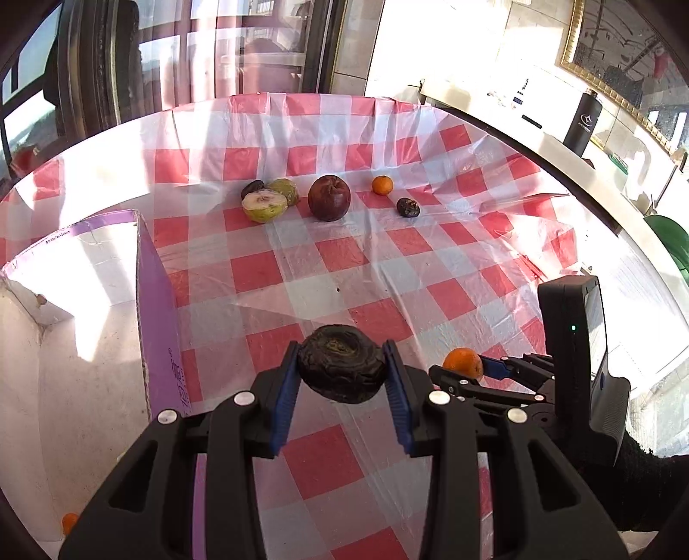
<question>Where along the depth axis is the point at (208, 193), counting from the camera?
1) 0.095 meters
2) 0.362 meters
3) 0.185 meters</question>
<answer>2</answer>
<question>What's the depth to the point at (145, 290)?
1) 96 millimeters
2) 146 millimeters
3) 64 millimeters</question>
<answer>2</answer>
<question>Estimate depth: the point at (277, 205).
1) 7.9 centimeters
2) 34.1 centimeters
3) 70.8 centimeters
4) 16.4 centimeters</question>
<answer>2</answer>
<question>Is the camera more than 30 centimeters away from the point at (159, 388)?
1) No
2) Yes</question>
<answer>1</answer>
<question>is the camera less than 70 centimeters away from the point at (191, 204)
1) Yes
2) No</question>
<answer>1</answer>
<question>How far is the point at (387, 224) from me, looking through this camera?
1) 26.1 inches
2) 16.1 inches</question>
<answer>2</answer>
